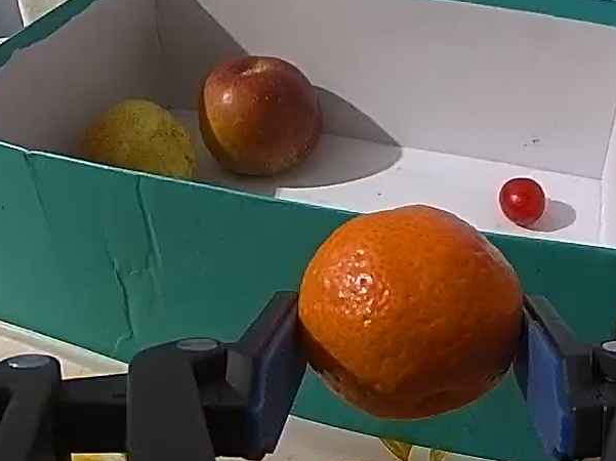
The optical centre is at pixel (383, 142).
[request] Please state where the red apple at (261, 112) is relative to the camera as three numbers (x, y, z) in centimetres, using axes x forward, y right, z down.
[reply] (40.0, -7.5, -0.9)
